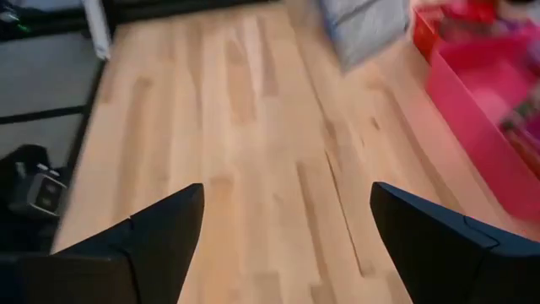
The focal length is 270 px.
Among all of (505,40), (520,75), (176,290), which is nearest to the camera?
(176,290)

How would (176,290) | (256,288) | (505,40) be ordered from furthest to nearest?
(505,40)
(256,288)
(176,290)

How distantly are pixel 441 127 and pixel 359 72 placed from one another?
15.7 centimetres

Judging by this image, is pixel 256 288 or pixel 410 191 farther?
pixel 410 191

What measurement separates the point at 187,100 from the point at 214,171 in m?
0.15

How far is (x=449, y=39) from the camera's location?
1.411 ft

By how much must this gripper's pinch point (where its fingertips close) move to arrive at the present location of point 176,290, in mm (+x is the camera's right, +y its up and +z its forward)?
(-38, -24, -27)

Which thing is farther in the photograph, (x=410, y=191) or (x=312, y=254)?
(x=410, y=191)

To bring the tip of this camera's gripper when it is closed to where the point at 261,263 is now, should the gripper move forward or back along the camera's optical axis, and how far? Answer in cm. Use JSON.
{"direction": "forward", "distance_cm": 20.3}

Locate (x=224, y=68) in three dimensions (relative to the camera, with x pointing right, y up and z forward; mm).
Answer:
(-79, 148, 499)

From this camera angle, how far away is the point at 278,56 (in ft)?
1.66

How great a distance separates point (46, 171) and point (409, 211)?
1.391ft

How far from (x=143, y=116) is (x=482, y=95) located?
53.8 cm

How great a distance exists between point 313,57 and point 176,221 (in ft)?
1.55

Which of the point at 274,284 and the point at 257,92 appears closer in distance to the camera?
the point at 274,284

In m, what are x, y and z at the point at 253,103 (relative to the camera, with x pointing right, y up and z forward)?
(-0.024, 0.076, 0.447)

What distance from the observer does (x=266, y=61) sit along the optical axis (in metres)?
0.50

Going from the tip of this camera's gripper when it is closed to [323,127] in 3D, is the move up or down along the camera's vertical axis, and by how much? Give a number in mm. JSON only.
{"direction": "up", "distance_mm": 51}

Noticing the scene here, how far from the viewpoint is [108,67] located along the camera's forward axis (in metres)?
0.53

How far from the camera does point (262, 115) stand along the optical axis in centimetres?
43.2

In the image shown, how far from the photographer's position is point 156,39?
0.56m

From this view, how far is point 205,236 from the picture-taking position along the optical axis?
0.34 metres

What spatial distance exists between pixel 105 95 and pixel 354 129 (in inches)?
16.94

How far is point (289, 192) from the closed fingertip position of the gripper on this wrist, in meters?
0.25

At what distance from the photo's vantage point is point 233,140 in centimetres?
40.9

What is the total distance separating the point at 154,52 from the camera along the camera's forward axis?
1.773ft

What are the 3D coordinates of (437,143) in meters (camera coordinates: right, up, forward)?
(0.236, 0.010, 0.381)
